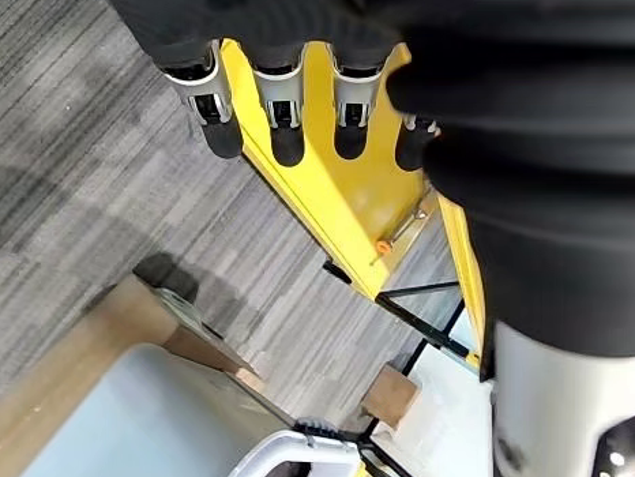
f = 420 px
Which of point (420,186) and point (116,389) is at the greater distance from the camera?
Point (420,186)
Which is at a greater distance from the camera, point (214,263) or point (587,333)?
Point (214,263)
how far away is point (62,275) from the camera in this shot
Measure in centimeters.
About 71.9 cm
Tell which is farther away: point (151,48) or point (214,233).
Point (214,233)
